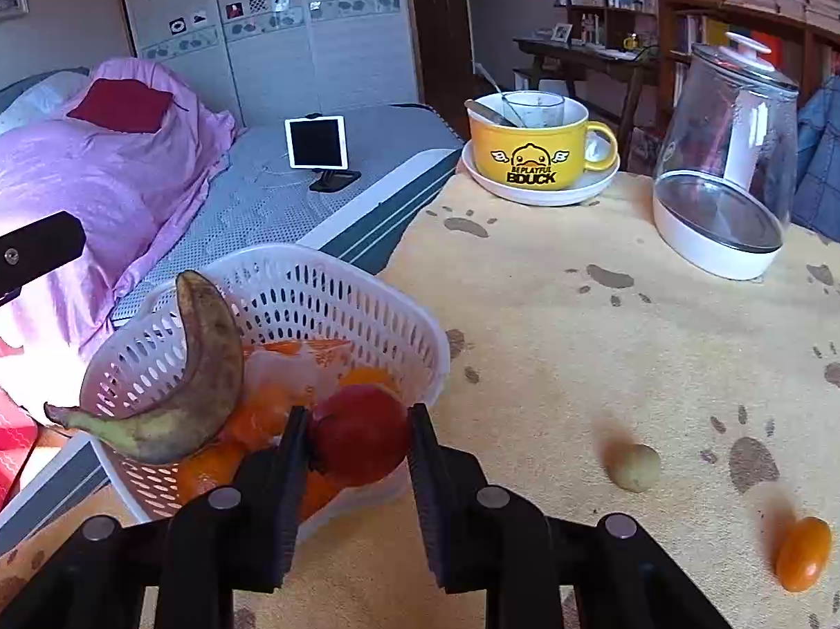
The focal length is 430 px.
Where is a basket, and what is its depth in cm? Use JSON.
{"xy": [283, 291], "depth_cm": 28.0}
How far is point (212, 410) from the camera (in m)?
0.18
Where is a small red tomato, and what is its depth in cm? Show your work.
Location: (360, 428)
Endpoints: (313, 443), (408, 425)
Size in the image = sqrt((408 - 313)^2 + (443 - 425)^2) = 97 px
Actual size ≈ 2.6 cm
Depth = focal length * actual size / size in the image = 430 * 2.6 / 97 = 11.5 cm
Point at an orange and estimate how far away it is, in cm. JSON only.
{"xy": [210, 468], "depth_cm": 18.1}
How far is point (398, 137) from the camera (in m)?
1.71
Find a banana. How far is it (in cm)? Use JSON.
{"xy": [190, 415], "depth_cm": 17.8}
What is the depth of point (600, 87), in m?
2.16
